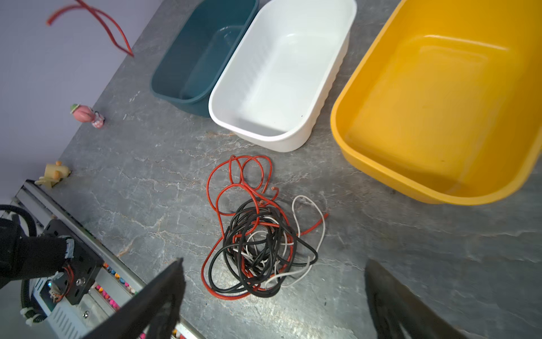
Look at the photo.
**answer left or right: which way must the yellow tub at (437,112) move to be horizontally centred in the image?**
left

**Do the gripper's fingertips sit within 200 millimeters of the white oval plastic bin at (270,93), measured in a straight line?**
no

